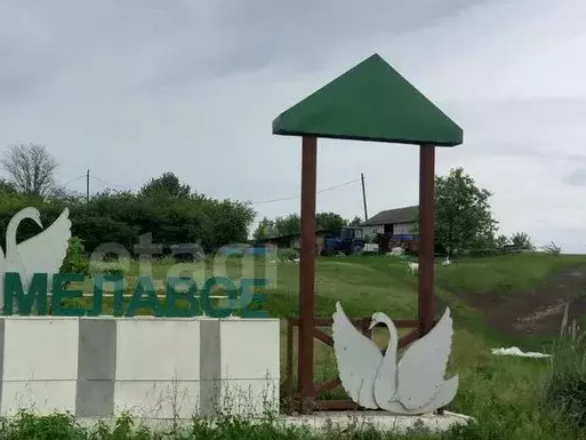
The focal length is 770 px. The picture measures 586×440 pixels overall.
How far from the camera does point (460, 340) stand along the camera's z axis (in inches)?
704

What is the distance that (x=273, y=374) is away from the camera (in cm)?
688

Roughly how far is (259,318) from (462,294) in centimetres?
2391

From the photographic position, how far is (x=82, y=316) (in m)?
6.56

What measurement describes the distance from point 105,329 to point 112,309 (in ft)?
0.95

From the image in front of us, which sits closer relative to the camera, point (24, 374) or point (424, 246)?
point (24, 374)

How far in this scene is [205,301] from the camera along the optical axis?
684cm

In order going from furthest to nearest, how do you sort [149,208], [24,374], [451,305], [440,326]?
[149,208] → [451,305] → [440,326] → [24,374]

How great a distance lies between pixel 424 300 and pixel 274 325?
5.06ft

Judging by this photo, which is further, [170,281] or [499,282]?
[499,282]

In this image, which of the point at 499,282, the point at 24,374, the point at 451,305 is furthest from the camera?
the point at 499,282

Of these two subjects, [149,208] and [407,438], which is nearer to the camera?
[407,438]

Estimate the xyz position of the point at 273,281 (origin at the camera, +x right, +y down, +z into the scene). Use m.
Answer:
(-0.20, 0.62, 7.73)

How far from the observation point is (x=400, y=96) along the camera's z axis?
24.5 feet

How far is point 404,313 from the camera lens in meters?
22.1

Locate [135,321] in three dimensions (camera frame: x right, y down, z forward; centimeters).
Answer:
(-135, 88, 649)

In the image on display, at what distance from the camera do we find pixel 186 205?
4545 cm

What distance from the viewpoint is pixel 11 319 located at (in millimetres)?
6207

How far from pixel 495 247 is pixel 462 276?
17476 mm

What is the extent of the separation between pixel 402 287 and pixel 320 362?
1828 centimetres

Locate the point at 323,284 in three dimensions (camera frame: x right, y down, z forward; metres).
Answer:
(1.00, 2.18, 26.35)

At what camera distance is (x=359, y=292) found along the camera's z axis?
25.4 metres

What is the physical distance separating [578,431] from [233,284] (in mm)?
3451
